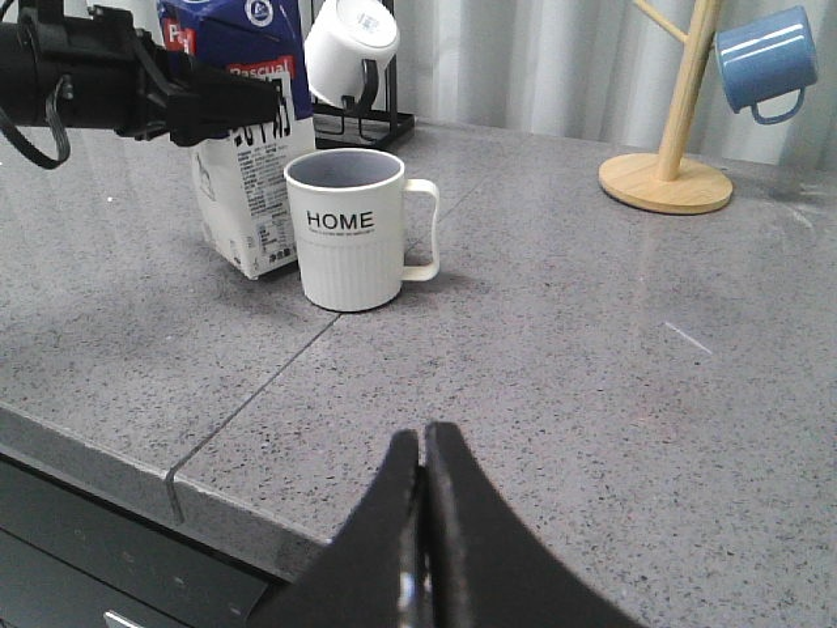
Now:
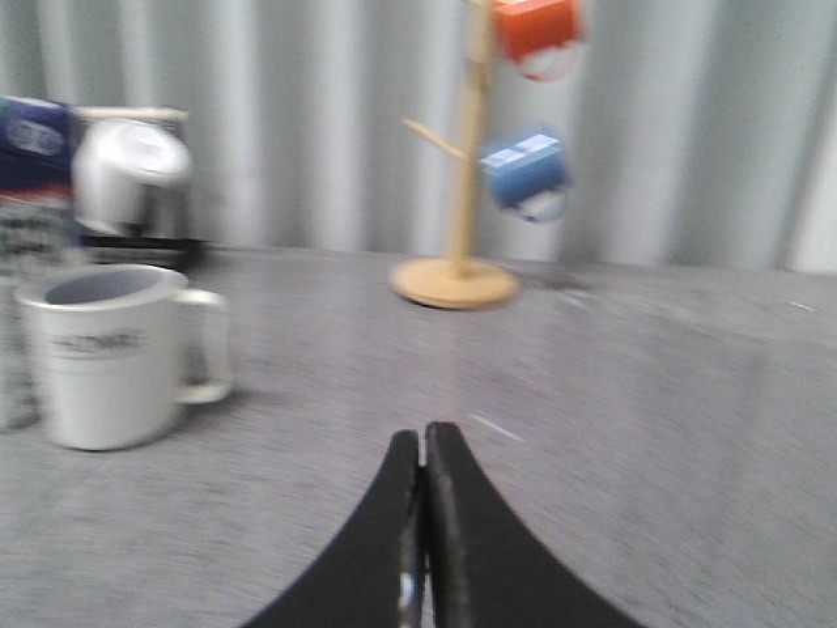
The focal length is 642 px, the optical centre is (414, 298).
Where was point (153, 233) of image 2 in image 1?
[365, 104]
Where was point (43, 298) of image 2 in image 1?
[295, 176]
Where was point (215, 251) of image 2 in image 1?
[422, 127]
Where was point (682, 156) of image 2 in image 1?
out of view
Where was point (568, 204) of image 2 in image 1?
[804, 101]
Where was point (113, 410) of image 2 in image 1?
[350, 280]
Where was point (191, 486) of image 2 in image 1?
[411, 355]
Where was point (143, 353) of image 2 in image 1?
[378, 236]
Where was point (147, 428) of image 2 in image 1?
[374, 298]
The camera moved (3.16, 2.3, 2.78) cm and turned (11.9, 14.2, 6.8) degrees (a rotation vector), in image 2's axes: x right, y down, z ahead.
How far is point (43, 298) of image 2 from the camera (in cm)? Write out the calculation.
Same point in image 1: (295, 176)
Lens distortion: small
Corrected for the turn = (295, 176) rotated by (-11.9, -14.2, -6.8) degrees = (115, 333)
Parallax in x = 115 - 43 = 72 px
Pixels from centre = 115 - 414 = -299 px
Depth = (focal length * move right - pixels from centre * move ahead) / parallax = (642 * 3.16 - (-299) * 2.78) / 72 = (2028.72 - (-831.22)) / 72 = 2859.94 / 72 = 39.7 cm
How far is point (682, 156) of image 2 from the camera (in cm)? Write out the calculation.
Same point in image 1: out of view, so can't triangulate
Estimated depth: about 74.5 cm
